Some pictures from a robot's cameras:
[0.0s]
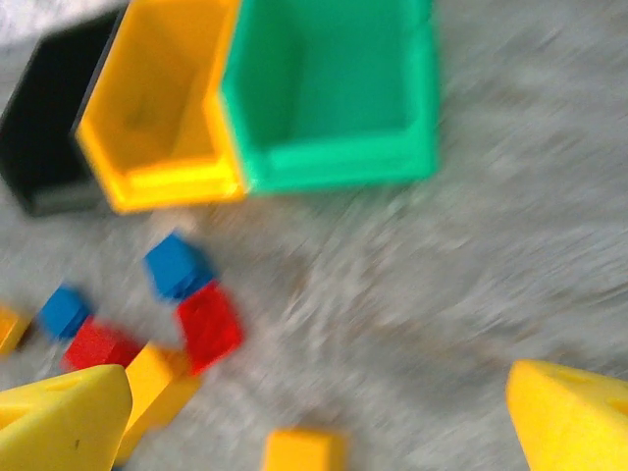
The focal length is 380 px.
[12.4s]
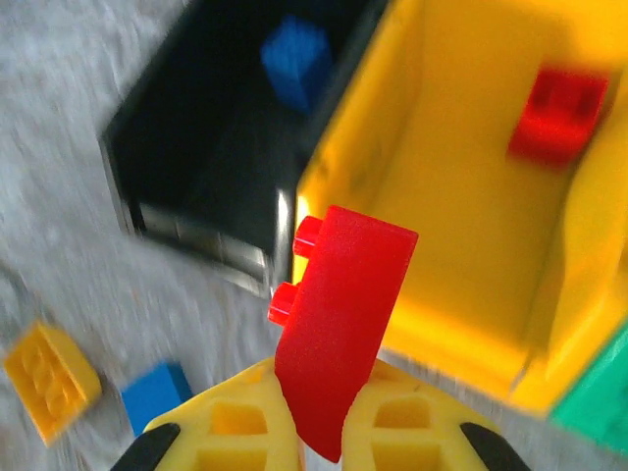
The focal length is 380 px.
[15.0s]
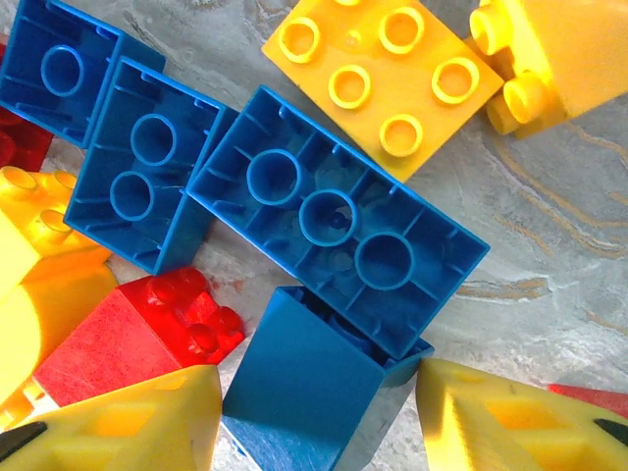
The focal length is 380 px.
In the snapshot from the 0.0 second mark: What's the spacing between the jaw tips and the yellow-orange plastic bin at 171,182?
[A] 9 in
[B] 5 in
[A] 9 in
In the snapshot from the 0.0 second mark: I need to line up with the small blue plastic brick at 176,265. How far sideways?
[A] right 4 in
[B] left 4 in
[B] left 4 in
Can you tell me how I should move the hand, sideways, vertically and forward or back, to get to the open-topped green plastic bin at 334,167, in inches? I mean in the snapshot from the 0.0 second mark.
Right 0 in; up 0 in; forward 6 in
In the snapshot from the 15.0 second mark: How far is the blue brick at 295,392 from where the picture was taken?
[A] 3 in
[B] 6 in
[A] 3 in
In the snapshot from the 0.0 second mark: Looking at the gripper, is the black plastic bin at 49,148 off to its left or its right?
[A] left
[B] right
[A] left
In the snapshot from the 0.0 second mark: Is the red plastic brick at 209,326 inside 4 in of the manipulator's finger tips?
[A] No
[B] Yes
[A] No
